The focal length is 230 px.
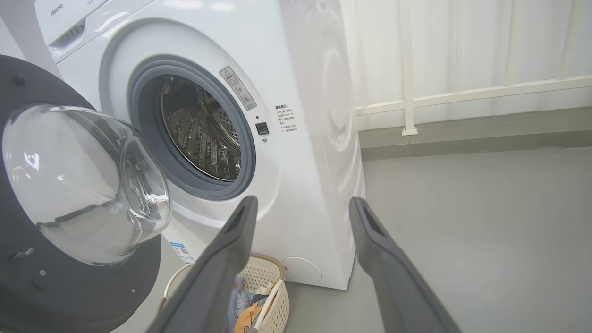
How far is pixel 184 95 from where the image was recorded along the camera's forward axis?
622 millimetres

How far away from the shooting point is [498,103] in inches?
39.05

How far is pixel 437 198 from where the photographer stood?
2.579ft

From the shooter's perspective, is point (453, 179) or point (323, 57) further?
point (453, 179)

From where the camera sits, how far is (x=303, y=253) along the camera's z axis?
1.758 ft

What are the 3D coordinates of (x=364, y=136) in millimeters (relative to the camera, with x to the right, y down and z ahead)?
(349, -153, 1182)

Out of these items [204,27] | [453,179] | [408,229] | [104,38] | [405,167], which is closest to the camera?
[204,27]

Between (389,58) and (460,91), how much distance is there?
1.095 ft

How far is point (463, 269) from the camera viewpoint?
0.546 m

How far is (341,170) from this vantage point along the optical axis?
0.540 meters

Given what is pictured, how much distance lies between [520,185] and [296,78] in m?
0.849

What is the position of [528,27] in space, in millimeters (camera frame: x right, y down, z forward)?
(856, -512, 797)

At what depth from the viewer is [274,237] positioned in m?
0.540

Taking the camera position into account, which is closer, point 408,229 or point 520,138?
point 408,229

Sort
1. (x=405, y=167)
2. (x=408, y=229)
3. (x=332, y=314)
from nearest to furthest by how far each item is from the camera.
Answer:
1. (x=332, y=314)
2. (x=408, y=229)
3. (x=405, y=167)

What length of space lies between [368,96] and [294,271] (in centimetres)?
87.6

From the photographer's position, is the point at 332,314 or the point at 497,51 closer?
the point at 332,314

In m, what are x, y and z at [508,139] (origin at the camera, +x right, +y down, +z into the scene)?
(0.835, -0.108, 0.885)

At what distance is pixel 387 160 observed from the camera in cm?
107.5

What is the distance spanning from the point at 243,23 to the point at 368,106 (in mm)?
873

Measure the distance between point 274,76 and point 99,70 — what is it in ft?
1.339

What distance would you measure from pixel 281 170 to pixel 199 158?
1.059ft

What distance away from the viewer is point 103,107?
51.1 centimetres
